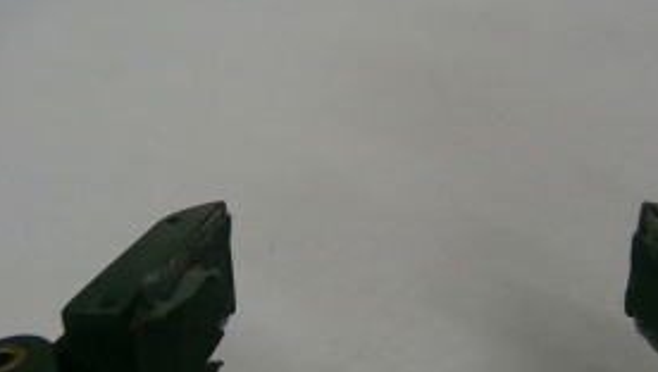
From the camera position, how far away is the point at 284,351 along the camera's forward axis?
147 millimetres

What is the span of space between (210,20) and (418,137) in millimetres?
107

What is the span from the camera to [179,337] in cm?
7.6

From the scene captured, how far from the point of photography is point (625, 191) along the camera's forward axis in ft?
0.44

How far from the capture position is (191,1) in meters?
0.23

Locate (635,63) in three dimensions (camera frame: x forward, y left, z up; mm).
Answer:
(150, -94, 38)

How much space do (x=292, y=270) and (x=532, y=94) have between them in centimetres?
9.2

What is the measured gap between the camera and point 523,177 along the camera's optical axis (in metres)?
0.15

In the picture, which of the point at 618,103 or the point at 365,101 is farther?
the point at 365,101

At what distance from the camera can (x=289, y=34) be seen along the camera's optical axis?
0.662 feet

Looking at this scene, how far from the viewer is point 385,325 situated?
140mm

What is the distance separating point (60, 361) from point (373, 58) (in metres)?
0.14

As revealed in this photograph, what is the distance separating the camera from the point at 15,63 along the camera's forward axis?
9.66 inches

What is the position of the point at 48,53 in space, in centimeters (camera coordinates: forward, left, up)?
(24.1, 12.1, 5.7)

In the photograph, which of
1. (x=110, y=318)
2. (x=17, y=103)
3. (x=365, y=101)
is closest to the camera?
(x=110, y=318)

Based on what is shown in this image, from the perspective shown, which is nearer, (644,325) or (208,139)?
(644,325)

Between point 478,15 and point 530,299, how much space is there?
10.1 centimetres

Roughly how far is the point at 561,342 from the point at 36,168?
19.7 centimetres

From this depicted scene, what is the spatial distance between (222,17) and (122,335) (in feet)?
0.57

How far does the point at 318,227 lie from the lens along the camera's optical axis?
0.16 m

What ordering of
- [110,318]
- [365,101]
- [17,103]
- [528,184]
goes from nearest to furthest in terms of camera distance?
1. [110,318]
2. [528,184]
3. [365,101]
4. [17,103]

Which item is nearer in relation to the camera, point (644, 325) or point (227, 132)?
point (644, 325)

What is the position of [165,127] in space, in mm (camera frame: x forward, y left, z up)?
(200, 60, 22)
